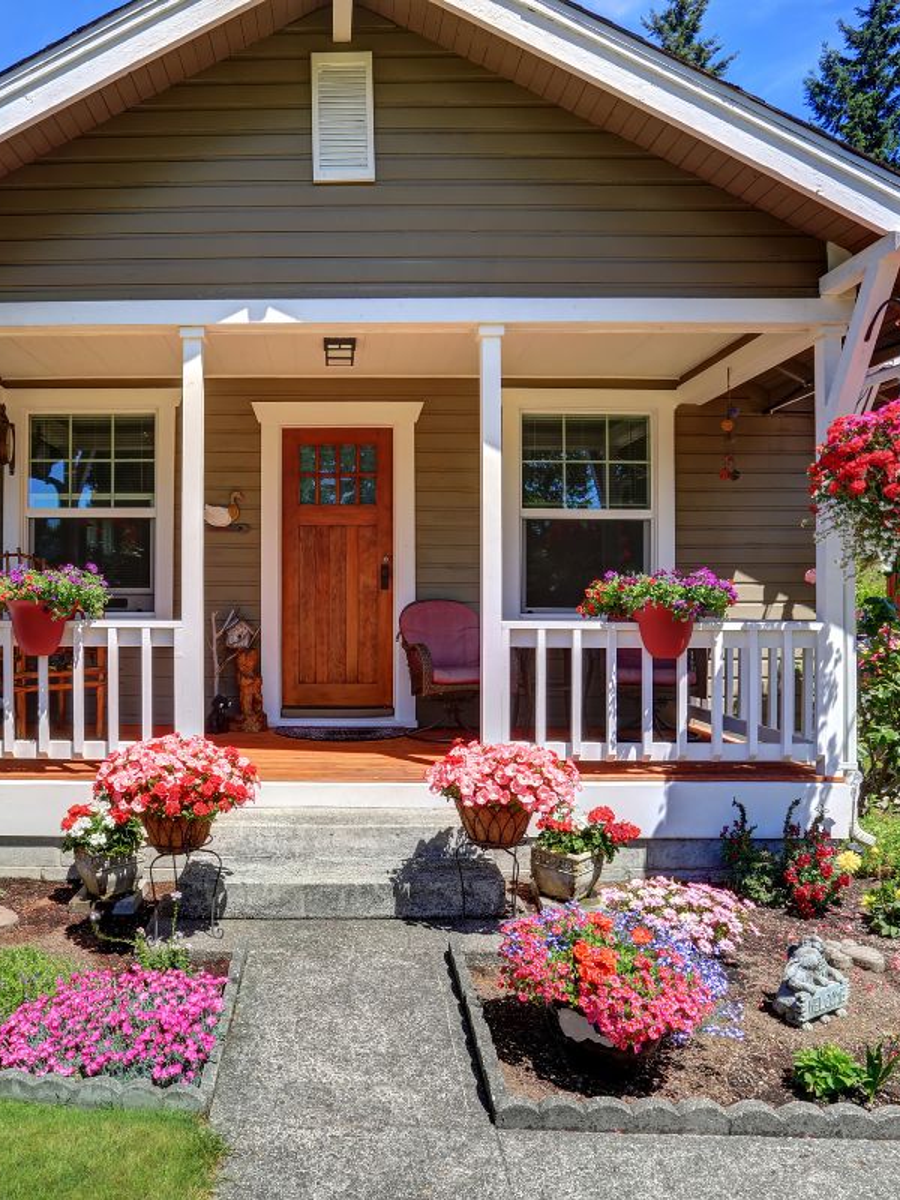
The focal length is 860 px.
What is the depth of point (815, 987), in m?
3.13
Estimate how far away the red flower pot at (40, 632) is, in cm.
439.1
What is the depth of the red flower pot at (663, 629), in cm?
434.0
